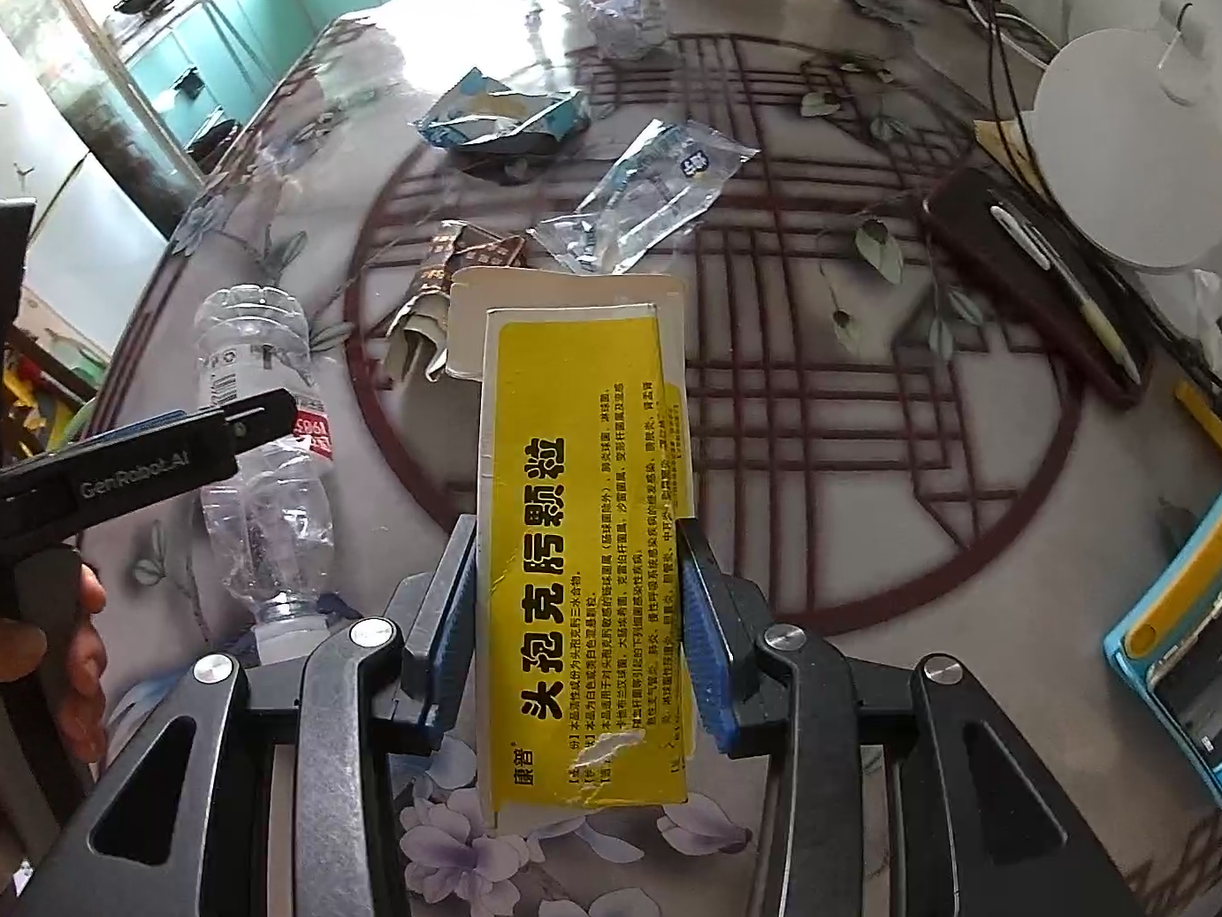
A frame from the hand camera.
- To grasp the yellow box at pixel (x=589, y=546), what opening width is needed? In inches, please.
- Something like 1.5 inches.
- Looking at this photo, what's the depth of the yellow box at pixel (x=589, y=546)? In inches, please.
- Maybe 4.0 inches.
